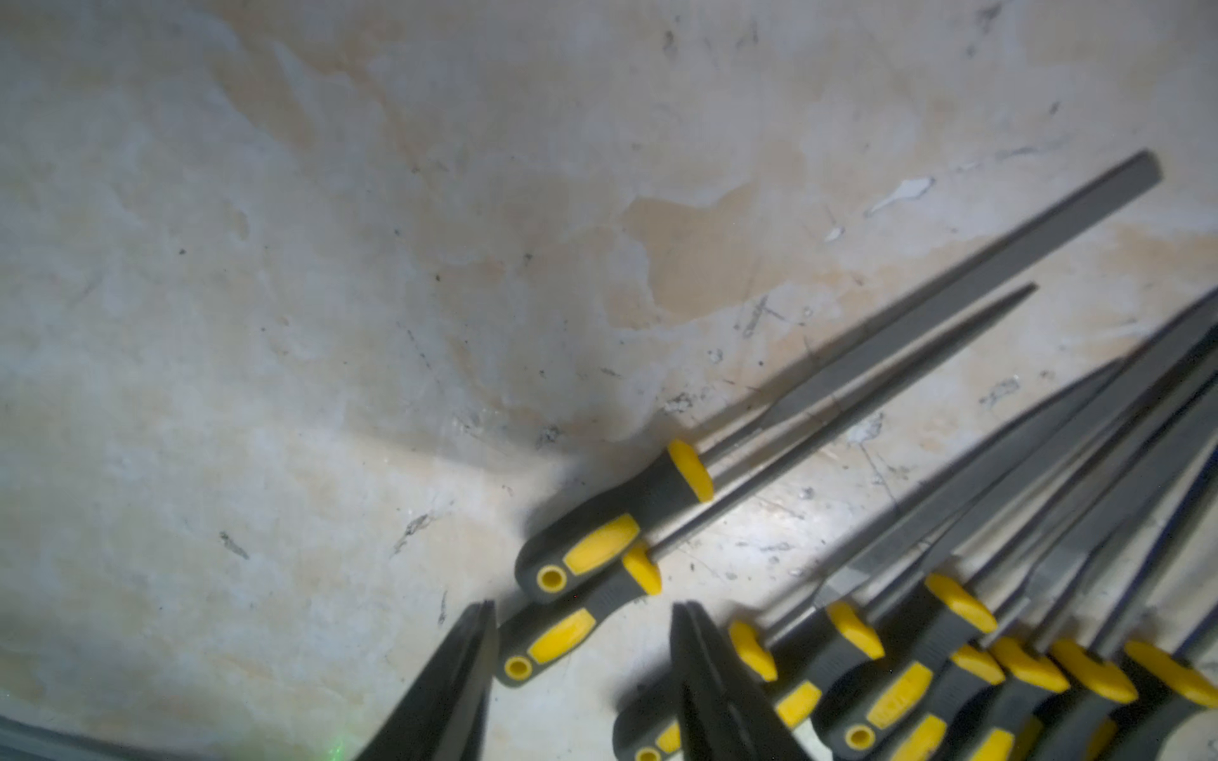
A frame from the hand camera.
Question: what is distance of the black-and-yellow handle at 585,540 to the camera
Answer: 11.7 centimeters.

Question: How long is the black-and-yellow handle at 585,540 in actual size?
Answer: 6.1 centimeters.

